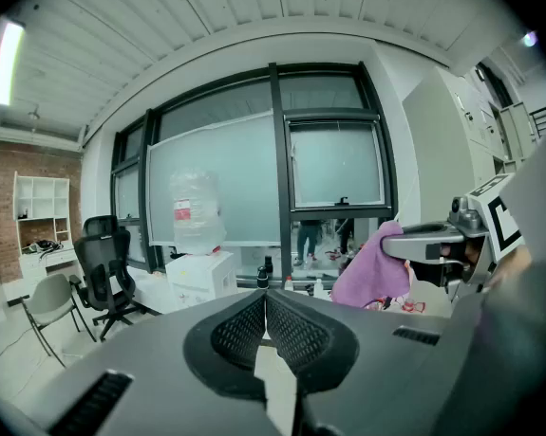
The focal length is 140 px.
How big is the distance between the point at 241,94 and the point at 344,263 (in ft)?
6.572

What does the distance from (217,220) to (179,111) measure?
1761mm

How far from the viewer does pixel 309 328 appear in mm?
62

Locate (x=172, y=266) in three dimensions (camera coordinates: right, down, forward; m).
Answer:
(-0.516, 0.252, 0.615)

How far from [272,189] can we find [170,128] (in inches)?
62.31

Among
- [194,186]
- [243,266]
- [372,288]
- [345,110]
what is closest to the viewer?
[372,288]

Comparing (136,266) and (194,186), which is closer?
(194,186)

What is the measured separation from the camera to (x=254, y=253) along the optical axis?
55.27 inches

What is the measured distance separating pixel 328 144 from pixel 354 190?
0.453 metres

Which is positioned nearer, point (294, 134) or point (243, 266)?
point (294, 134)

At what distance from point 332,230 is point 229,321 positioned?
1250 mm

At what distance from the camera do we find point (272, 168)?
3.928ft

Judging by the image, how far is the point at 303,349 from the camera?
0.063m

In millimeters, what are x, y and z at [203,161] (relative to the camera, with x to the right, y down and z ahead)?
(-690, -576, 1296)

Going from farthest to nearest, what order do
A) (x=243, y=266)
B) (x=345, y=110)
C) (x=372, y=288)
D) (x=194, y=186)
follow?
(x=243, y=266), (x=345, y=110), (x=194, y=186), (x=372, y=288)

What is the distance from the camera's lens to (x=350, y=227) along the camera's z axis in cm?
117.2

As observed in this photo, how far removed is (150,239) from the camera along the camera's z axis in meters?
1.436

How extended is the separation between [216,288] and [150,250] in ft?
4.920

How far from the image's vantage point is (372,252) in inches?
6.75

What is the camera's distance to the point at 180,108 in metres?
1.369

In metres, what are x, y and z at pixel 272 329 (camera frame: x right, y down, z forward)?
(0.000, 0.082, 0.089)

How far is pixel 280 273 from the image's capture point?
1.332m

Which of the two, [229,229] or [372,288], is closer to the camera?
[372,288]
